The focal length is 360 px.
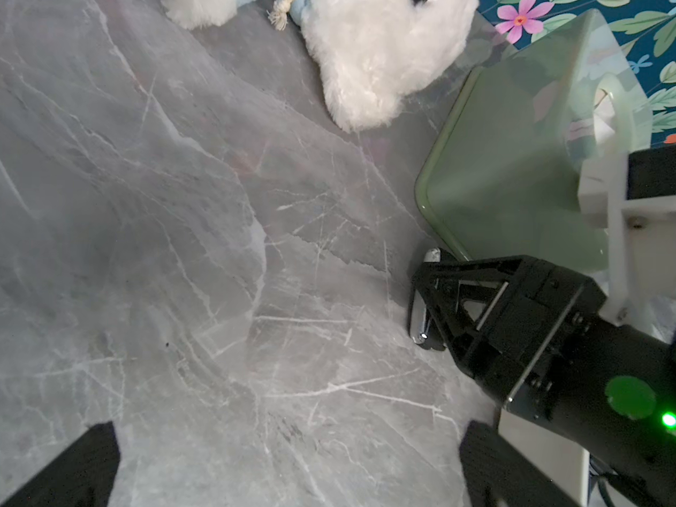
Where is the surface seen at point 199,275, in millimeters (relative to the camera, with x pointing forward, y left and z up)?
(179, 73, -10)

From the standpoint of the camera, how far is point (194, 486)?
0.163m

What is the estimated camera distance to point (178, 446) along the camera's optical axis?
0.529 ft

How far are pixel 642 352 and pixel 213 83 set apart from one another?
0.800ft

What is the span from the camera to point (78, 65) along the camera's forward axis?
0.518ft

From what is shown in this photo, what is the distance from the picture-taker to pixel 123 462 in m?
0.147

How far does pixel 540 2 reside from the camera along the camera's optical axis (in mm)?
429

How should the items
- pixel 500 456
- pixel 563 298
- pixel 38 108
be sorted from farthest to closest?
1. pixel 563 298
2. pixel 38 108
3. pixel 500 456

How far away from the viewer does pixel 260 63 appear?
0.221 meters

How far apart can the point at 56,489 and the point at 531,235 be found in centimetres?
27.4

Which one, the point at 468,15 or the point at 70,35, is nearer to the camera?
the point at 70,35

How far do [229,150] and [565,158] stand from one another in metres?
0.195

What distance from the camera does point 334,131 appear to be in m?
0.249

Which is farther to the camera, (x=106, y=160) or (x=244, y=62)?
(x=244, y=62)

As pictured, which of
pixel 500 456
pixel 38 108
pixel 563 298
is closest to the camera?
pixel 500 456

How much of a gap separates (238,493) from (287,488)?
27mm

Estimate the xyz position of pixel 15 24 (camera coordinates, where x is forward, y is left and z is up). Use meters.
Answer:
(0.144, 0.148, 0.099)

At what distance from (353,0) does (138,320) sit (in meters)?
0.193

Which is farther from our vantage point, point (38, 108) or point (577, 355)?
point (577, 355)

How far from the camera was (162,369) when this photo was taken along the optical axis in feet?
0.531

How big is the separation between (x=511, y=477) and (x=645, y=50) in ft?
1.945

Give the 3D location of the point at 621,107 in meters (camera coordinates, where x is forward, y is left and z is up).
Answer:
(0.299, -0.215, 0.106)

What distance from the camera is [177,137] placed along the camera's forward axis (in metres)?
0.182
